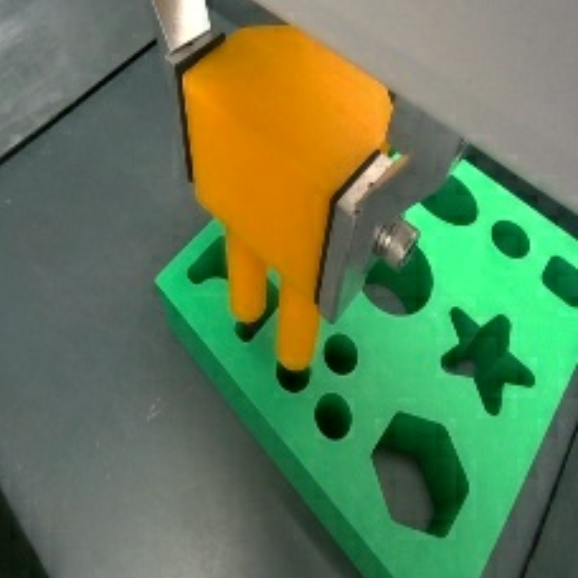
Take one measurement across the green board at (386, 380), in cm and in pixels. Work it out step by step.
Physical size ≈ 24.2 cm
Opposite edges: (280, 464), (569, 237)
Size in the image = sqrt((569 - 280)^2 + (464 - 237)^2) = 367 px
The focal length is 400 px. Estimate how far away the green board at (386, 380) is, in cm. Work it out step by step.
Distance from the camera = focal length * physical size / size in the image = 400 * 24.2 / 367 = 26.4 cm
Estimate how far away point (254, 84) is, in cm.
13.6
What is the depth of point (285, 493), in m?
0.27
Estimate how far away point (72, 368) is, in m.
0.31
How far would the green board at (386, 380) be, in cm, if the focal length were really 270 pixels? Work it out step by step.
Distance from the camera = focal length * physical size / size in the image = 270 * 24.2 / 367 = 17.8 cm
